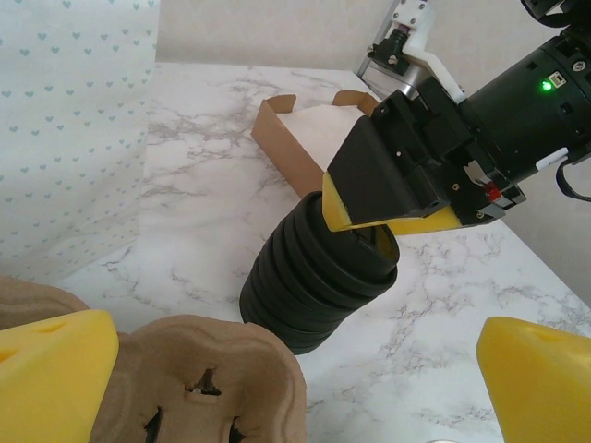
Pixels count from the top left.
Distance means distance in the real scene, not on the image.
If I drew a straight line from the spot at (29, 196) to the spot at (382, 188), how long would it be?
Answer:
7.7 in
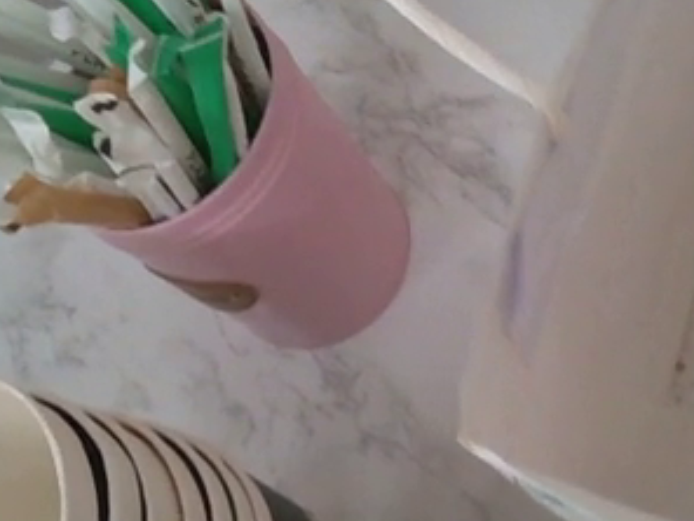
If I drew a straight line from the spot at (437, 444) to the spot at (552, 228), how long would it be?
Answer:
10.3 in
